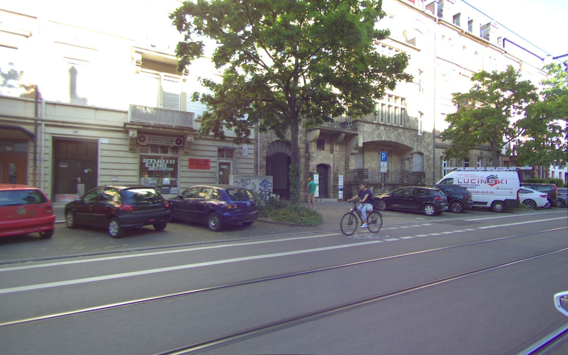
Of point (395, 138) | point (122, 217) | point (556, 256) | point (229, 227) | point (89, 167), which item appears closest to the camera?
point (556, 256)

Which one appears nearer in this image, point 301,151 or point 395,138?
point 301,151

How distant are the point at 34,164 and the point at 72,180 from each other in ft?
6.62

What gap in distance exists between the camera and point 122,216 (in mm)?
8045

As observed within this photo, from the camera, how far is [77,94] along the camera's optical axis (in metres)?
14.0

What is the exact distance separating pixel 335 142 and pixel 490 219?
1108 cm

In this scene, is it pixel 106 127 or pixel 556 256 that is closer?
pixel 556 256

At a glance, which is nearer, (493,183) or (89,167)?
(89,167)

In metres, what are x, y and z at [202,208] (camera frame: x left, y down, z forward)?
(2.82, 0.94, 9.81)

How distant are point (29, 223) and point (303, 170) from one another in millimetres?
15151

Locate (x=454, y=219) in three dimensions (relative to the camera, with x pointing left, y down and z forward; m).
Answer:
(-7.22, 1.63, 12.52)

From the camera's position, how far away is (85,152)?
15121 millimetres

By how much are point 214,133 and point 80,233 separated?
26.4ft

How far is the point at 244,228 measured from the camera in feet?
31.2

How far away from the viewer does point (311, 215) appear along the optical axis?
440 inches

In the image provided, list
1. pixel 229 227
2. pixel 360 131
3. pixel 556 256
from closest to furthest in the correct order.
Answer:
1. pixel 556 256
2. pixel 229 227
3. pixel 360 131

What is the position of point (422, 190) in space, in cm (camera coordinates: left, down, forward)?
(-722, 56, 1543)

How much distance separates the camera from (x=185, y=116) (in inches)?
603

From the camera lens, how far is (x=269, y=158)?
2504 centimetres

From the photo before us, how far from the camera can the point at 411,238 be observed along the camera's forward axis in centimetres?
800

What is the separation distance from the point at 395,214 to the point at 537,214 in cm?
732

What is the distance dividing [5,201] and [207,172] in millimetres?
10204

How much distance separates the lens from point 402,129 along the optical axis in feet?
78.4
